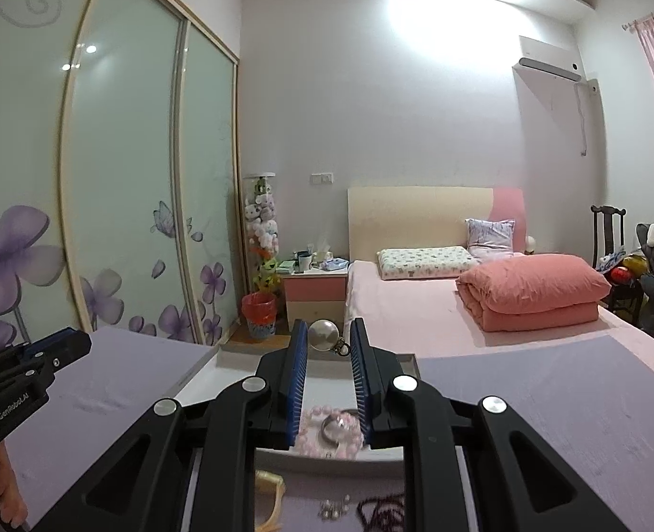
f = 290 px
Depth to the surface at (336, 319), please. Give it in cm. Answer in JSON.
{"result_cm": 208.2}
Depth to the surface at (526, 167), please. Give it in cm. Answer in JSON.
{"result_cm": 198.7}
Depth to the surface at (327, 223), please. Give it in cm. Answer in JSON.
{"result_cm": 230.2}
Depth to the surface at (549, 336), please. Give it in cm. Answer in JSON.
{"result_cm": 95.6}
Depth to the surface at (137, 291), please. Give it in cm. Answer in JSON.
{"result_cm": 116.0}
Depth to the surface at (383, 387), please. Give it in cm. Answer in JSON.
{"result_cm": 7.7}
